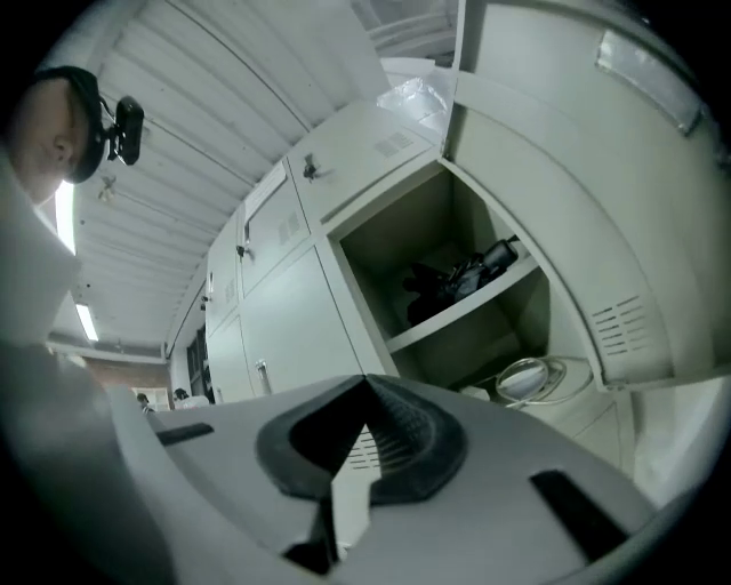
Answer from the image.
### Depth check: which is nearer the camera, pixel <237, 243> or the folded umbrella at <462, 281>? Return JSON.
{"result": "folded umbrella at <462, 281>"}

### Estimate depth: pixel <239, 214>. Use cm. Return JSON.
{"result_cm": 54.8}

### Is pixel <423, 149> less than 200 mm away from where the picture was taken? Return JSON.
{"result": false}

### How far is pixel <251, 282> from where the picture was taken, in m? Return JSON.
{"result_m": 0.393}

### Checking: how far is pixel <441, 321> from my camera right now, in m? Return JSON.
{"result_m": 0.241}

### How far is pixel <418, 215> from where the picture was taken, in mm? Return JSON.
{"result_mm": 396}

